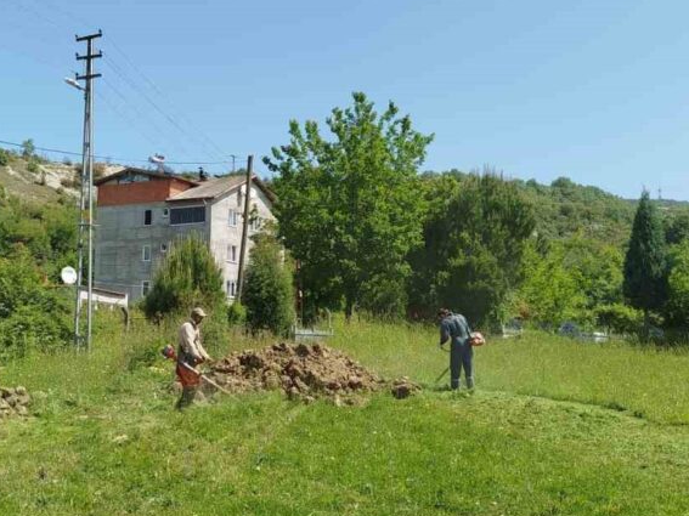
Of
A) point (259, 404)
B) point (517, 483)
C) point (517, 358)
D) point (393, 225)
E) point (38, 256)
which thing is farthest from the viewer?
point (38, 256)

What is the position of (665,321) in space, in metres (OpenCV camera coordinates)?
(17.20, 3.39, 47.49)

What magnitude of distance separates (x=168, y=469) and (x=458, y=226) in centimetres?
3602

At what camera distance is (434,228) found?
45615mm

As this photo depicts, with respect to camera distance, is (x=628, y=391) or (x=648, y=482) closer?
(x=648, y=482)

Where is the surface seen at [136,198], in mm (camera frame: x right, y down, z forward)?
(-13844, -3959, 56213)

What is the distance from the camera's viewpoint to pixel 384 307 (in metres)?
43.0

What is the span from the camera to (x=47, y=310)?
27.1 m

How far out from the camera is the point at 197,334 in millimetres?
15131

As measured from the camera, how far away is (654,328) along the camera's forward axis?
1947 inches

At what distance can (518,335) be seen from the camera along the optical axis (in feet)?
123

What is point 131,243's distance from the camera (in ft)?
185

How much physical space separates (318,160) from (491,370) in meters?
21.5

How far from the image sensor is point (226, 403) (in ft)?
48.4

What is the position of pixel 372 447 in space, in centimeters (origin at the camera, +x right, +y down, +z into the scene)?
(36, 249, 1136)

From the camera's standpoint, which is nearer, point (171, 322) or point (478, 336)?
point (478, 336)

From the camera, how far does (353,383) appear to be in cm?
1625

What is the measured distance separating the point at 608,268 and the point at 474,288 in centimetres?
4087

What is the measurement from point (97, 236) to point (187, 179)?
7390mm

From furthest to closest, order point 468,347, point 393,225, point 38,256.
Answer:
point 38,256, point 393,225, point 468,347

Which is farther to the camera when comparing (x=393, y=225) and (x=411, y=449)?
(x=393, y=225)

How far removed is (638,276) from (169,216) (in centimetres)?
3297

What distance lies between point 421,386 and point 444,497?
8.02m
